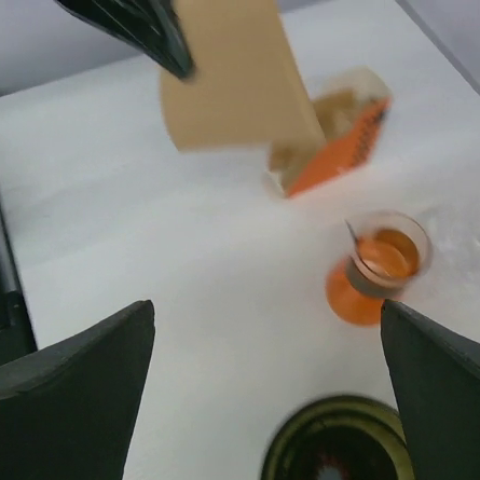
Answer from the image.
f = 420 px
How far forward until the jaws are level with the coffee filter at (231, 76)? 6.4 inches.
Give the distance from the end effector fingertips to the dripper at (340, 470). 8.9 inches.
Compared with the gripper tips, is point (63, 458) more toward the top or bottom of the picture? Bottom.
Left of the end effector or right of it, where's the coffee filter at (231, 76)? Left.
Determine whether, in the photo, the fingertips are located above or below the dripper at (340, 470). Above.
